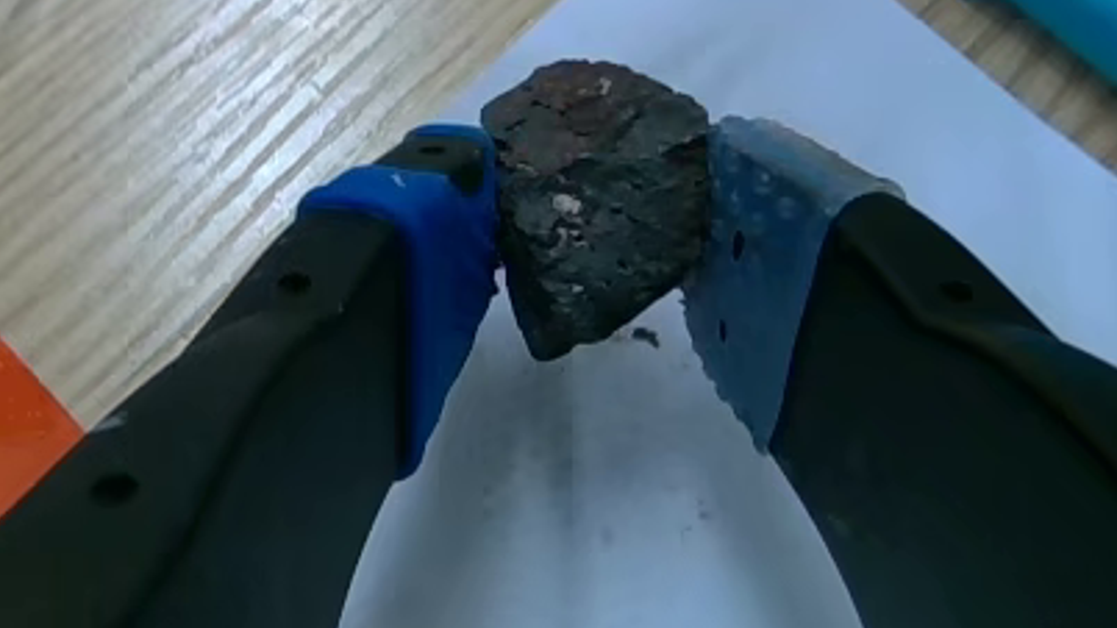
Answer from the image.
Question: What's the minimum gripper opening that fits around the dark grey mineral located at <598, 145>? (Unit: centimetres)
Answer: 2.3 centimetres

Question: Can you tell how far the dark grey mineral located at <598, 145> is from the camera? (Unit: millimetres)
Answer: 119 millimetres

